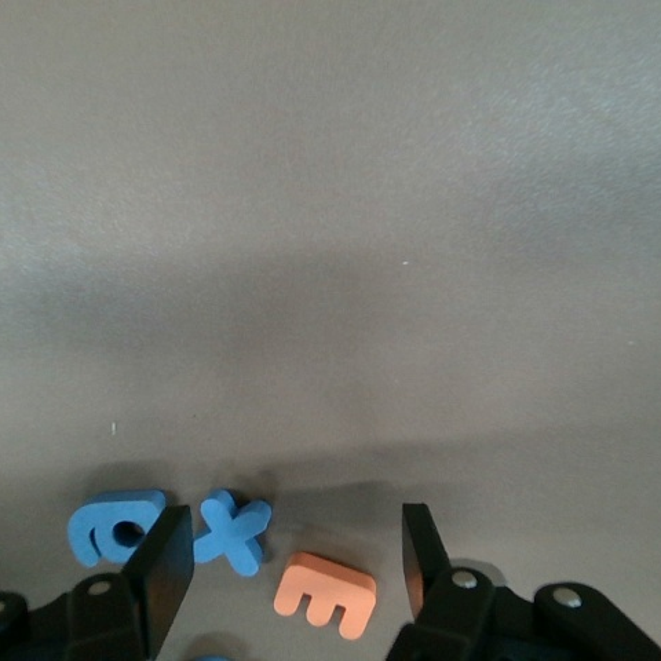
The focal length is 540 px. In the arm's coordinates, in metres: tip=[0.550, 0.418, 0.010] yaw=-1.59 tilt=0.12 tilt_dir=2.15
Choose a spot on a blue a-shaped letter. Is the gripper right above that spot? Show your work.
Blue a-shaped letter: at (114, 526)
Going straight down, the gripper lands at: (302, 505)
Error right in the image ≈ -0.061 m
Error up in the image ≈ -0.005 m
Image right, in the arm's axes = (cos(yaw), sin(yaw)) = (cos(-1.59), sin(-1.59)) = (-0.019, -1.000)
Image up, in the arm's axes = (-sin(yaw), cos(yaw)) = (1.000, -0.019)
Move = error right × image right + error up × image up = -0.061 × (-0.019, -1.000) + (-0.005) × (1.000, -0.019) = (-0.004, 0.061) m
Target = tip + move = (0.550, 0.418) + (-0.004, 0.061) = (0.546, 0.479) m
Length of the move = √((-0.004)² + 0.061²) = 0.061 m
Lined up (within 0.02 m)? 0.061 ≥ 0.02, so no
